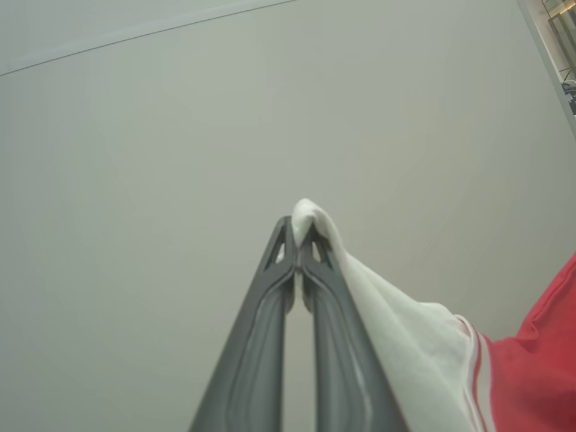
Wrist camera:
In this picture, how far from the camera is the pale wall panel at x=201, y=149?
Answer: The z-distance from the camera to the pale wall panel at x=201, y=149 is 0.455 metres.
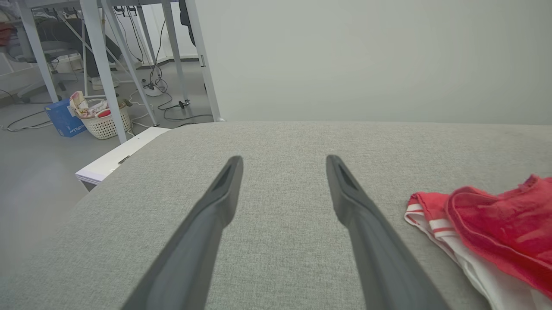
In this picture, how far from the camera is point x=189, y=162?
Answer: The z-distance from the camera to point x=189, y=162 is 0.343 metres.
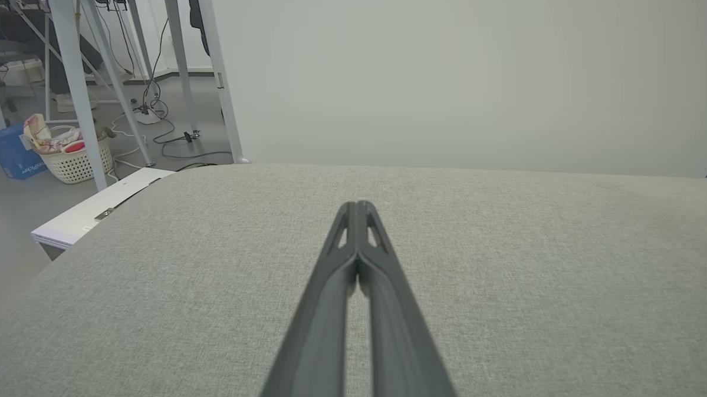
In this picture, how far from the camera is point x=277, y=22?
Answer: The z-distance from the camera to point x=277, y=22 is 0.561 metres.
